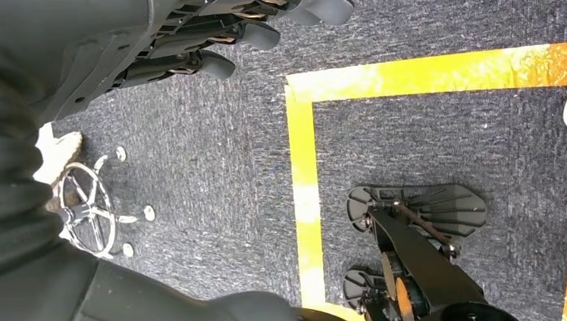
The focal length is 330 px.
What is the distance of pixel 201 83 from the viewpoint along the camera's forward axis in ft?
1.616

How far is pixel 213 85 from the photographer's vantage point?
483 millimetres

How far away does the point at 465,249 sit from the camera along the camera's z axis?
0.375 m

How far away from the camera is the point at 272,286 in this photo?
1.658 ft
